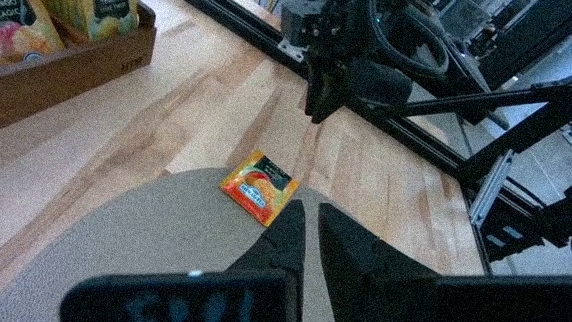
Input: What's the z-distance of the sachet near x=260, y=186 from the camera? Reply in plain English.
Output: Roughly 31.5 centimeters.
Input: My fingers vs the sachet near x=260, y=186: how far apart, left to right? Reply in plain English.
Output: It's 4.1 centimeters to the left.
